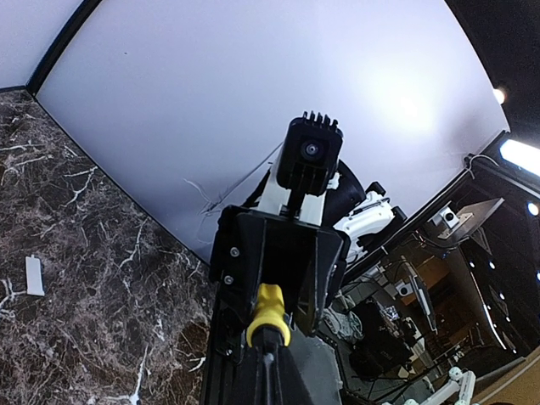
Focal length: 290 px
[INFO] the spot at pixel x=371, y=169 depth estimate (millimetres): 713
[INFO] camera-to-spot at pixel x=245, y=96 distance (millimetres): 635
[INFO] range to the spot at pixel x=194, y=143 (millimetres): 670
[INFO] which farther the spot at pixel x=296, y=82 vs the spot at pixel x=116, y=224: spot at pixel x=296, y=82
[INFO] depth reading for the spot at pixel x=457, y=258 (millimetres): 4532
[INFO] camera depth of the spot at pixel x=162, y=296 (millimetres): 512
